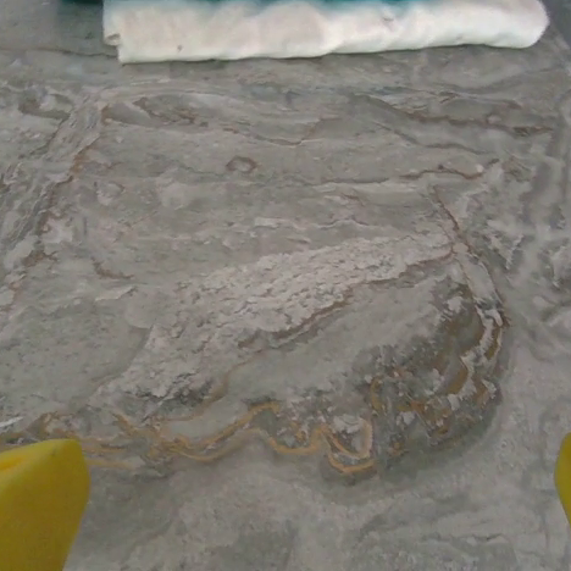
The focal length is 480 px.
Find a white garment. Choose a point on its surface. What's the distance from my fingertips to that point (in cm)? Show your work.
Where the fingertips would meet: at (323, 460), depth ≈ 9.3 cm
White garment: at (149, 28), depth ≈ 25.0 cm
Forward = object depth - fingertip depth = 25.0 - 9.3 = 15.7 cm
Right of the fingertips ≈ -9.0 cm
Down from the fingertips ≈ -16.9 cm
Distance = sqrt(forward^2 + right^2 + down^2) = sqrt(15.7^2 + (-9.0)^2 + (-16.9)^2) = 24.8 cm
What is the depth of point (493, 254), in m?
0.223
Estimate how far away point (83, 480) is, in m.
0.094
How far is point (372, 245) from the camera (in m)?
0.218
